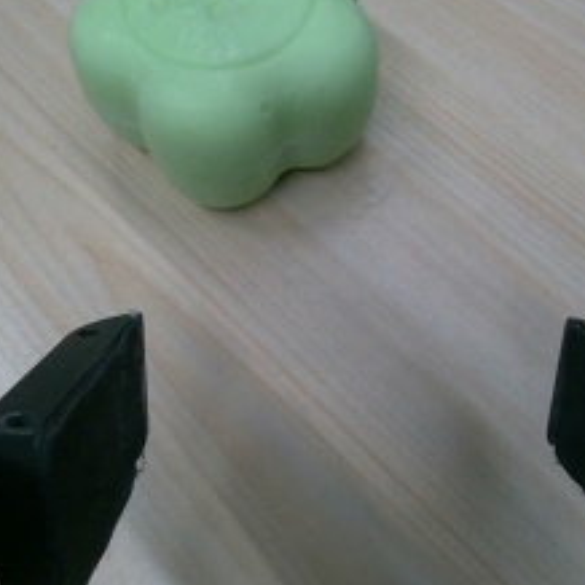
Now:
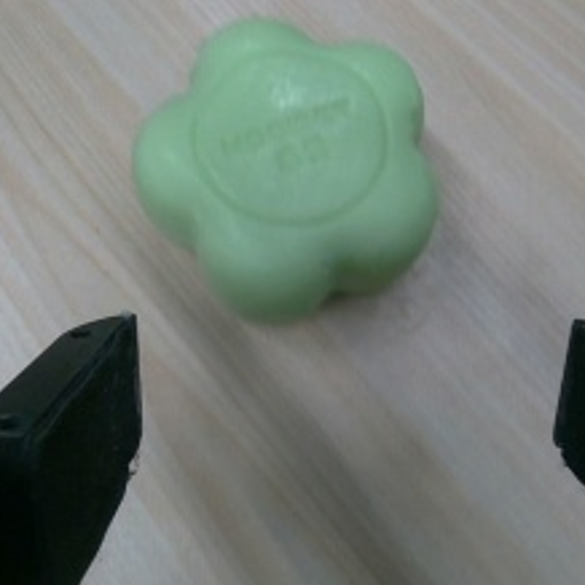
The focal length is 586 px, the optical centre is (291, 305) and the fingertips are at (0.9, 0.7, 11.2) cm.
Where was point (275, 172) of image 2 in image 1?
[206, 23]
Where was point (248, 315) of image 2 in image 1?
[201, 188]
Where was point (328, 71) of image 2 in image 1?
out of view
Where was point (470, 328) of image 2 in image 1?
[438, 196]
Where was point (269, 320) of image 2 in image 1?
[227, 205]
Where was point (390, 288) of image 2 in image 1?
[348, 164]
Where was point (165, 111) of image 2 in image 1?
out of view
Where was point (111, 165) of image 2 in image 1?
[64, 88]
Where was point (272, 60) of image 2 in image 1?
out of view
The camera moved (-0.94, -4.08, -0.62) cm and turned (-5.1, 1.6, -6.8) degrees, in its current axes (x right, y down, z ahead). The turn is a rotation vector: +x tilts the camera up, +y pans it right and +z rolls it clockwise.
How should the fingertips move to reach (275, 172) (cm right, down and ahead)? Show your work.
Match in image 1: (206, 23)
Lens distortion: small
Without the rotation = (206, 23) rotated by (5.1, -1.6, 6.8) degrees = (224, -55)
Disparity in y = -55 - 172 = -227 px
Pixels from centre = -55 - 305 = -360 px
Depth = (focal length × move down - pixels from centre × move ahead) / disparity = (586 × (-4.08) - (-360) × (-0.62)) / (-227) = (-2390.88 - 223.2) / (-227) = -2614.08 / (-227) = 11.5 cm
Right of the camera = (x - centre x) × depth / focal length = (275 - 291) × 11.5 / 586 = -0.3 cm
Down from the camera = (y - centre y) × depth / focal length = (172 - 305) × 11.5 / 586 = -2.6 cm
From the fingertips = (right, down, depth) - fingertips = (-0.3, -2.6, 11.5) - (0.9, 0.7, 11.2) = (-1.2, -3.3, 0.3) cm
Between the fingers? no
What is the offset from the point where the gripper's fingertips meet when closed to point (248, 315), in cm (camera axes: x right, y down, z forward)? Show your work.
Match in image 1: (201, 188)
Lens distortion: small
Without the rotation = (201, 188) rotated by (5.1, -1.6, 6.8) degrees = (200, 121)
Disparity in y = 121 - 315 = -194 px
Pixels from centre = 121 - 305 = -184 px
Depth = (focal length × move down - pixels from centre × move ahead) / disparity = (586 × (-4.08) - (-184) × (-0.62)) / (-194) = (-2390.88 - 114.08) / (-194) = -2504.96 / (-194) = 12.9 cm
Right of the camera = (x - centre x) × depth / focal length = (248 - 291) × 12.9 / 586 = -0.9 cm
Down from the camera = (y - centre y) × depth / focal length = (315 - 305) × 12.9 / 586 = 0.2 cm
From the fingertips = (right, down, depth) - fingertips = (-0.9, 0.2, 12.9) - (0.9, 0.7, 11.2) = (-1.8, -0.5, 1.7) cm
Between the fingers? no
